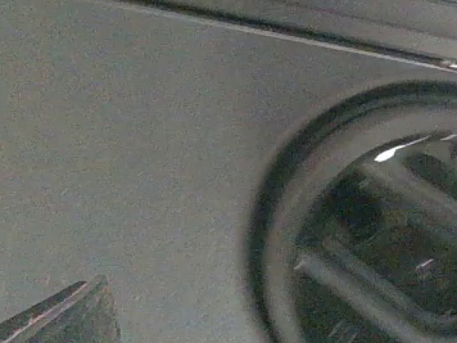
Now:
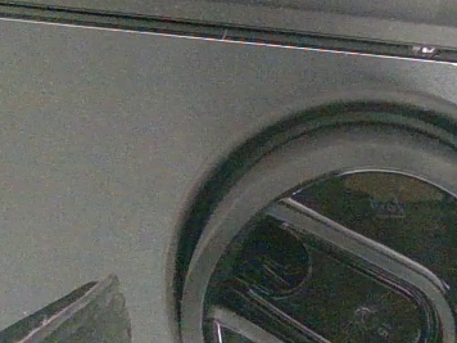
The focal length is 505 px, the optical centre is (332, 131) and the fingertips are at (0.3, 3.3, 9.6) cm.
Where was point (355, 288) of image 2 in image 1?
[421, 244]
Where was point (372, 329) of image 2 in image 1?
[434, 282]
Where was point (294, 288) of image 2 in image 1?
[367, 240]
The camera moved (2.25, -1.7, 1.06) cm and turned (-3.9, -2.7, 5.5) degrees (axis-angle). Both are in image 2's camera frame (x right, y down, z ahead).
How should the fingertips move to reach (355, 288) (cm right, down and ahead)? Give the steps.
Match in image 1: (421, 244)
Lens distortion: small
Corrected for the turn = (421, 244) rotated by (3.9, 2.7, -5.5) degrees = (453, 199)
Disparity in x = 453 - 355 = 98 px
Pixels from centre = 453 - 332 = 121 px
Depth = (focal length * move right - pixels from centre * move ahead) / disparity = (505 * 2.25 - 121 * 1.06) / 98 = (1136.25 - 128.26) / 98 = 1007.99 / 98 = 10.3 cm
Right of the camera = (x - centre x) * depth / focal length = (355 - 332) * 10.3 / 505 = 0.5 cm
Down from the camera = (y - centre y) * depth / focal length = (288 - 131) * 10.3 / 505 = 3.2 cm
From the fingertips = (right, down, depth) - fingertips = (0.5, 3.2, 10.3) - (0.3, 3.3, 9.6) = (0.2, -0.1, 0.7) cm
Between the fingers? maybe
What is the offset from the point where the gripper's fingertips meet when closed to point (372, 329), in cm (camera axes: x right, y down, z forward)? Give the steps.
Match in image 1: (434, 282)
Lens distortion: small
Corrected for the turn = (434, 282) rotated by (3.9, 2.7, -5.5) degrees = (469, 235)
Disparity in x = 469 - 372 = 97 px
Pixels from centre = 469 - 332 = 137 px
Depth = (focal length * move right - pixels from centre * move ahead) / disparity = (505 * 2.25 - 137 * 1.06) / 97 = (1136.25 - 145.22) / 97 = 991.03 / 97 = 10.2 cm
Right of the camera = (x - centre x) * depth / focal length = (372 - 332) * 10.2 / 505 = 0.8 cm
Down from the camera = (y - centre y) * depth / focal length = (329 - 131) * 10.2 / 505 = 4.0 cm
From the fingertips = (right, down, depth) - fingertips = (0.8, 4.0, 10.2) - (0.3, 3.3, 9.6) = (0.5, 0.7, 0.6) cm
Between the fingers? maybe
